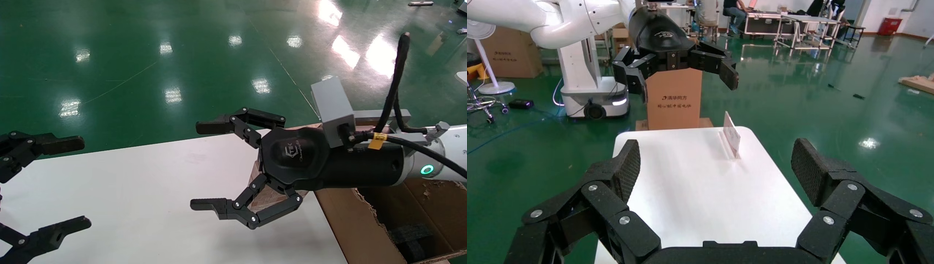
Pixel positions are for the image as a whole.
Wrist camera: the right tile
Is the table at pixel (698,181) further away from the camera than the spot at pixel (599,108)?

Nope.

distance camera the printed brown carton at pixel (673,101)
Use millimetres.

1405 millimetres.

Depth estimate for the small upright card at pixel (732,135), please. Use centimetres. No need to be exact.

84 centimetres.

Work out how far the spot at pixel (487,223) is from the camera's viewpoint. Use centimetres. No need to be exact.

105 centimetres.

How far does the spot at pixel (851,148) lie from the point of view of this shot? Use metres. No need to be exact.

1.74 metres.

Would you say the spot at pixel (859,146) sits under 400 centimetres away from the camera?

Yep.

